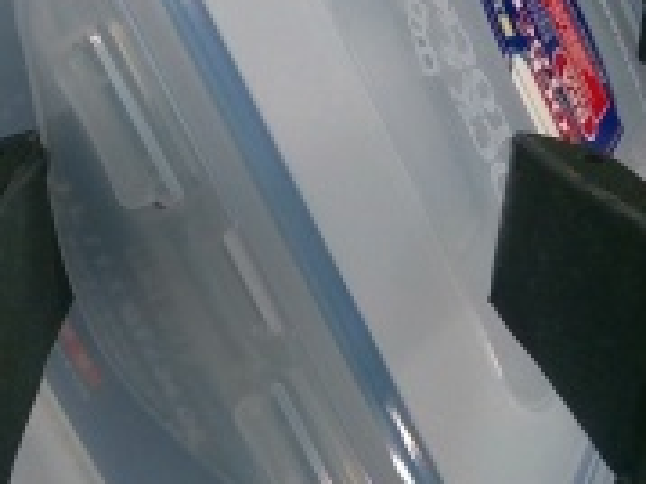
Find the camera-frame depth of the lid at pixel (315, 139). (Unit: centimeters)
~8.3 cm
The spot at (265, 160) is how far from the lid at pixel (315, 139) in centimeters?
~1.0 cm
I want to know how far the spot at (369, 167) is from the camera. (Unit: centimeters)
~9.0 cm
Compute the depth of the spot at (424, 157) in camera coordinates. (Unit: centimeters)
~9.9 cm
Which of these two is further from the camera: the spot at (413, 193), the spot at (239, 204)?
the spot at (413, 193)
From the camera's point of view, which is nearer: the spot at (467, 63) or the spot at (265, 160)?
the spot at (265, 160)
